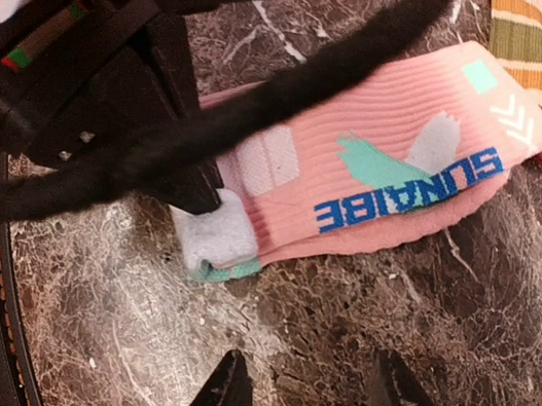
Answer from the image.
Prompt: If this image were rotated 180 degrees, on which side of the striped sock at column 536, row 48 would the pink ribbed fabric sock at column 383, row 167 be, right or left?
Response: right

Prompt: Suppose the pink ribbed fabric sock at column 383, row 167 slid a tiny bit right within the picture. Would its on-screen distance from the striped sock at column 536, row 48 grow?
Response: no

